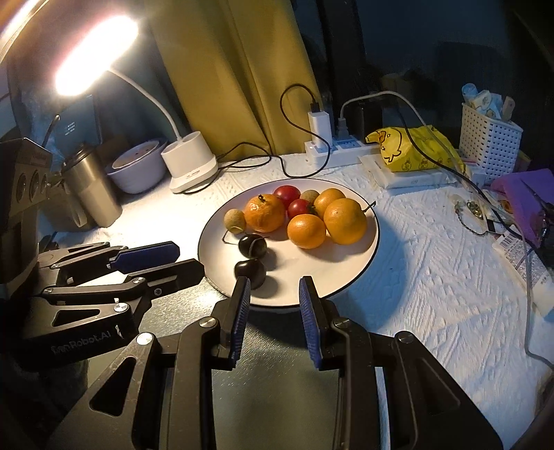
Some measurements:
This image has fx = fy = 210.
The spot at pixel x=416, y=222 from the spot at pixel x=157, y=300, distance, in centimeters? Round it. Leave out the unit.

30

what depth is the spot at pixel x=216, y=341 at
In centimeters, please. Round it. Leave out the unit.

7

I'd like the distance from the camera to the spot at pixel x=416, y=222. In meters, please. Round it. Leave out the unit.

0.21

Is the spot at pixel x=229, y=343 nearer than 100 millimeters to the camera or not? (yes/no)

yes

